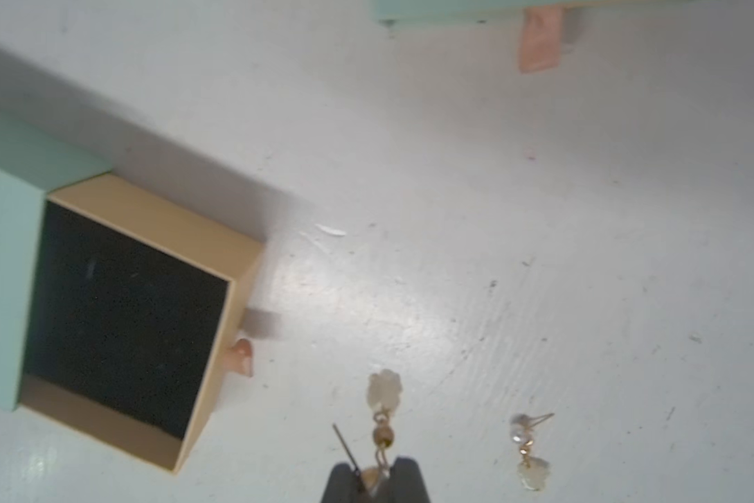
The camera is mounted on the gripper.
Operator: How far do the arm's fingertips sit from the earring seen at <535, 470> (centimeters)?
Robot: approximately 13.6 centimeters
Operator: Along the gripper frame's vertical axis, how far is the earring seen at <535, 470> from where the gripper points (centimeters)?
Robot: 8.6 centimeters down
